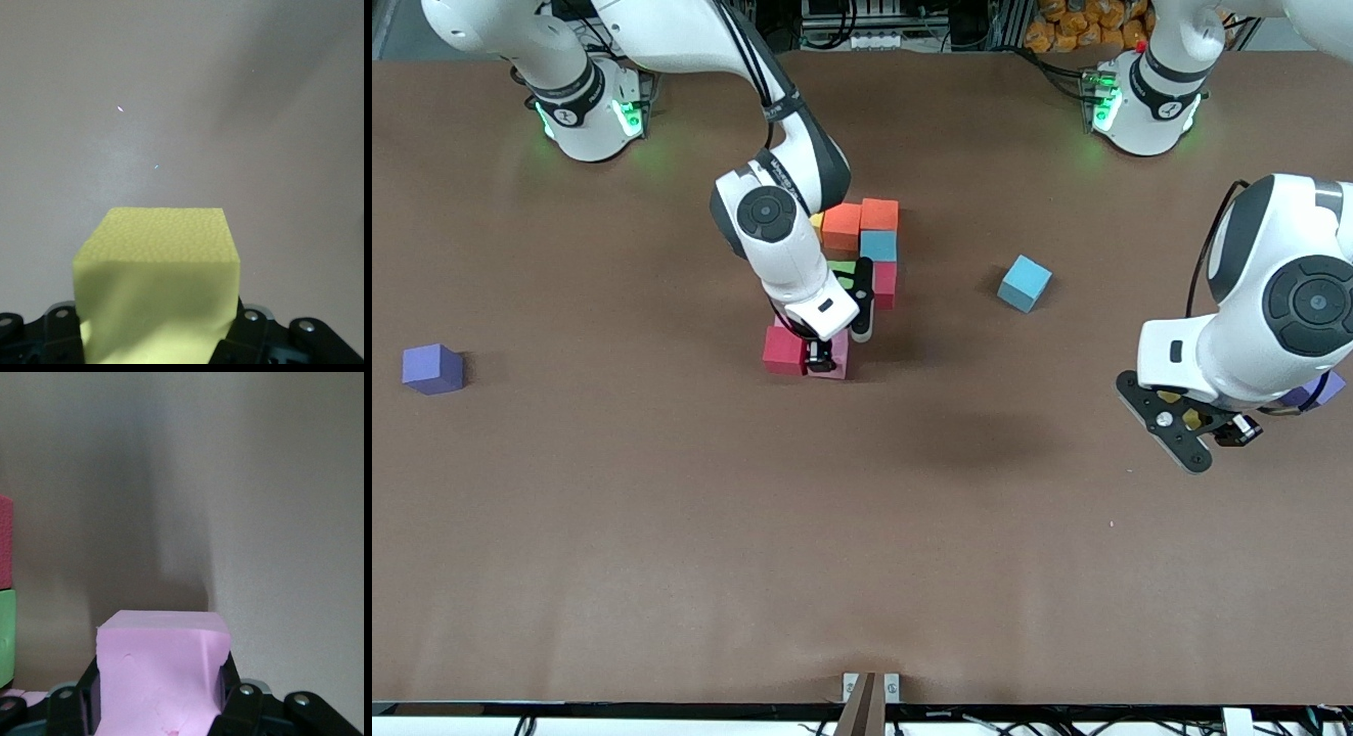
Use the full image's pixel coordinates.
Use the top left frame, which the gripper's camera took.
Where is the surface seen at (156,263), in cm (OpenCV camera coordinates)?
(-0.9, 2.9, 10.3)

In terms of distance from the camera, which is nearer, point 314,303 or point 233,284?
point 233,284

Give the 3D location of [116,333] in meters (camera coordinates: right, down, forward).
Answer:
(-0.025, 0.057, 0.109)

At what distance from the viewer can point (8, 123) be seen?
1.332 feet

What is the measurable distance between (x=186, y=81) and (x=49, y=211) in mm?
279

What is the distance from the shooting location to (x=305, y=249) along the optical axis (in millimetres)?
445

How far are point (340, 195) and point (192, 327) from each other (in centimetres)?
38.1

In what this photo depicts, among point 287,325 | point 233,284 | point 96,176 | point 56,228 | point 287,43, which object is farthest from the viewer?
point 287,325

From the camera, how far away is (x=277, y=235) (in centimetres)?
44.0

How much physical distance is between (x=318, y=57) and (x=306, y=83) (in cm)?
3.2

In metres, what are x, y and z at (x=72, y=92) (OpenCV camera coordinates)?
(-0.145, -0.119, 0.388)

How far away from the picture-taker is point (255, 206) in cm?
42.7

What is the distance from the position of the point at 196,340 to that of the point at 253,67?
340 millimetres

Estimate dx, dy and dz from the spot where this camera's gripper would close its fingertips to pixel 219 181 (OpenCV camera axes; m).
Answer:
(0.063, -0.065, 0.254)

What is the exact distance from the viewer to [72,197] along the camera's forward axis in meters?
0.436

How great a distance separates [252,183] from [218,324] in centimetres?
32.5

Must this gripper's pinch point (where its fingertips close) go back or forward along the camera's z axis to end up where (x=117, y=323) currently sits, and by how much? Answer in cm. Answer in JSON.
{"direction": "back", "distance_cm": 5.6}

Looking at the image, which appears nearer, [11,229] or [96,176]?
[96,176]

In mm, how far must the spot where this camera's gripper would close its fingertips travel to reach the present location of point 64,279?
382

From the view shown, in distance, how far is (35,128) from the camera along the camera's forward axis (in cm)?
40.6

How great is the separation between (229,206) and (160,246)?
1.061 feet

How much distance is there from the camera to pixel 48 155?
1.369 ft

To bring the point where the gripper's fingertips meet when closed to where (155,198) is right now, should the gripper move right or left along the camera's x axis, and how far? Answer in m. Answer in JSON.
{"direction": "left", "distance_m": 0.028}

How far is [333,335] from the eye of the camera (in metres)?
0.100

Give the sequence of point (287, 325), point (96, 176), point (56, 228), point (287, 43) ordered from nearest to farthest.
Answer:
1. point (287, 43)
2. point (96, 176)
3. point (56, 228)
4. point (287, 325)

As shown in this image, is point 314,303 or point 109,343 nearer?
point 109,343

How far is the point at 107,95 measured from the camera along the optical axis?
38.7cm
